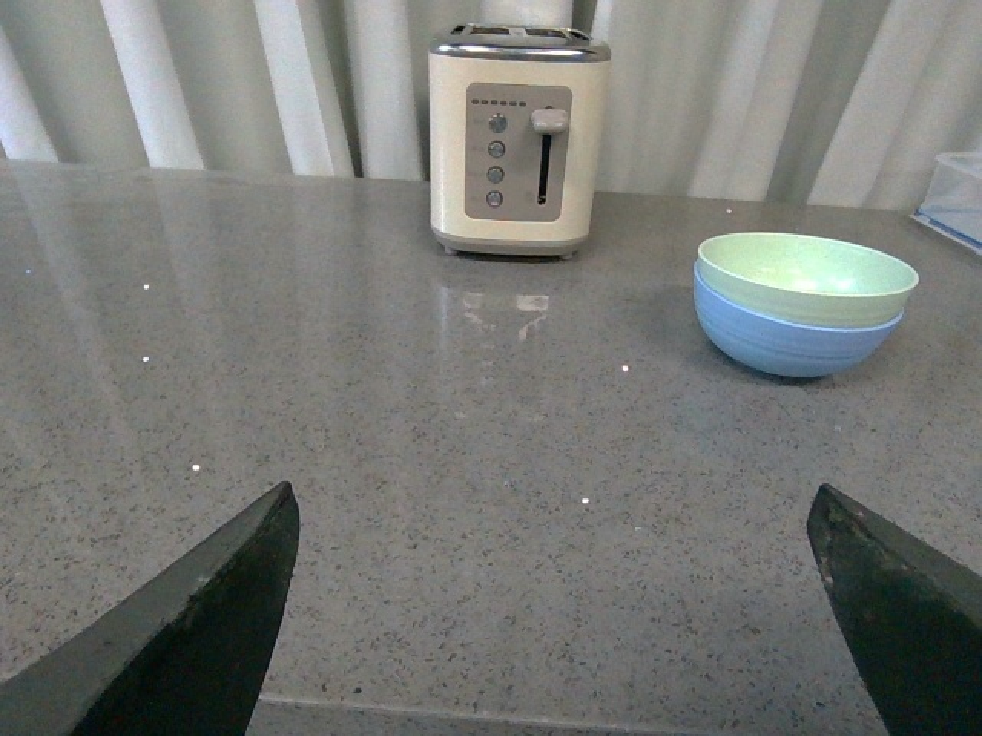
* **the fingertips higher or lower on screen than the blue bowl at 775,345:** Lower
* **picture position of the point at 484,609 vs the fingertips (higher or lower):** Lower
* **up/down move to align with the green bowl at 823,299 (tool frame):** 7 centimeters down
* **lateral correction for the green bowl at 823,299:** Right
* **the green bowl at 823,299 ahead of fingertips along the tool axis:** 26 centimeters
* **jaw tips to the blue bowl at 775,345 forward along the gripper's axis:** 26 centimeters
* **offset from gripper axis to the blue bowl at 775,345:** 17 centimeters right and 10 centimeters down
